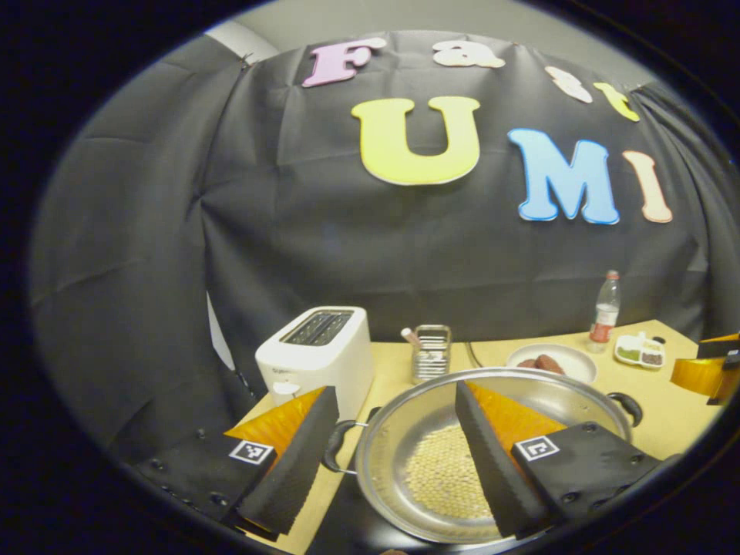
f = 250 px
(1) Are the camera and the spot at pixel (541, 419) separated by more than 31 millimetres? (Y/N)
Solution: Y
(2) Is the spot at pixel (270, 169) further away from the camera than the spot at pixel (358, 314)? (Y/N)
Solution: Y
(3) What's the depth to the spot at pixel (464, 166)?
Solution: The depth is 527 millimetres.
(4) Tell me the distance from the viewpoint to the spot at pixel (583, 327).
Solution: Its depth is about 554 millimetres.
